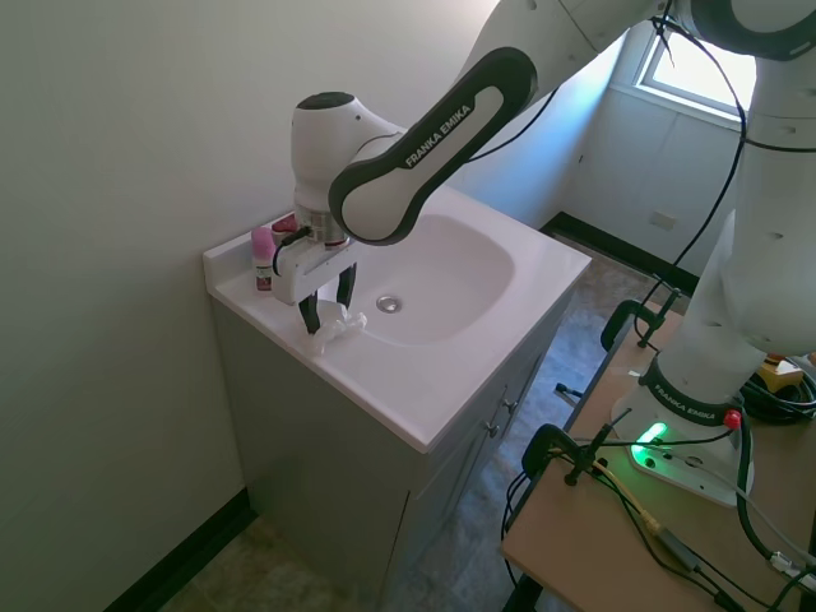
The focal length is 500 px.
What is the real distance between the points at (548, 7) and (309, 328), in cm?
52.6
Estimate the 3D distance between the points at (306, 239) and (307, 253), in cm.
2.2
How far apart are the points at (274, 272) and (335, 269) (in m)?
0.103
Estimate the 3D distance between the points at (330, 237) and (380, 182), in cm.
16.9
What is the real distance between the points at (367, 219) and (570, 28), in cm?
26.3
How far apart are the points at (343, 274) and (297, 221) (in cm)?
14.3
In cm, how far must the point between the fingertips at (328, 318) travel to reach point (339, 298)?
3.9
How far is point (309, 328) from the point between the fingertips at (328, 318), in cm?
4.3
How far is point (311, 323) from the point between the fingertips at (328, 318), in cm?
5.2
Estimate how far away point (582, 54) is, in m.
0.482
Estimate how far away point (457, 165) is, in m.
0.508
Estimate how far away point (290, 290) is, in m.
0.660
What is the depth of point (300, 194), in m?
0.643
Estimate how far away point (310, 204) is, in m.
0.638
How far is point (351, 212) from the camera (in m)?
0.536
